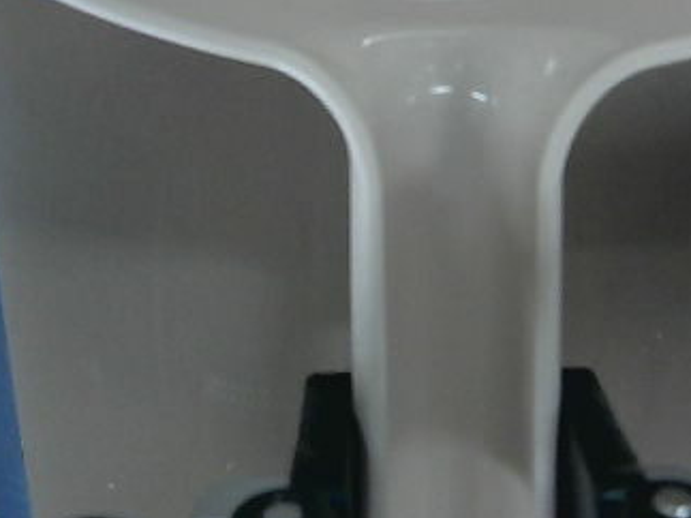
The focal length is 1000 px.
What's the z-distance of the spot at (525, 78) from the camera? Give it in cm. 14.6 cm
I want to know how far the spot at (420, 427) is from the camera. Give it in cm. 15.2 cm
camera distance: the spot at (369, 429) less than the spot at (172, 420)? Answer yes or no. yes
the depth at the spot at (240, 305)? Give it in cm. 22.2 cm
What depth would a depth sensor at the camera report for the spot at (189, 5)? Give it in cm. 15.3 cm
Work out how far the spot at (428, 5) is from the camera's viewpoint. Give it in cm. 17.2 cm
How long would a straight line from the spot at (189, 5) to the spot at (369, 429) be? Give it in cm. 7.0 cm
